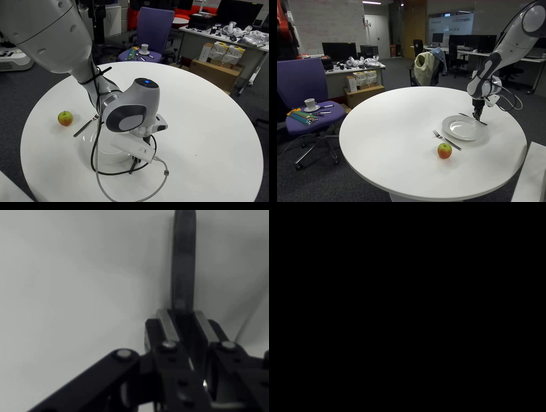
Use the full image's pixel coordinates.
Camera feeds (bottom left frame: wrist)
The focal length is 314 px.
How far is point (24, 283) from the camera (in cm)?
17.0
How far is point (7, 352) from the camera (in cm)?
17.9
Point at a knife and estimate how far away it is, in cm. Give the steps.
Location: (183, 256)
Opposite edges: (171, 257), (195, 258)
Size in the image = √((195 - 171)² + (258 - 257)²) = 24 px
True size ≈ 1.2 cm
Distance = focal length × true size / size in the image = 314 × 1.2 / 24 = 15.7 cm
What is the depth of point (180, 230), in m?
0.154
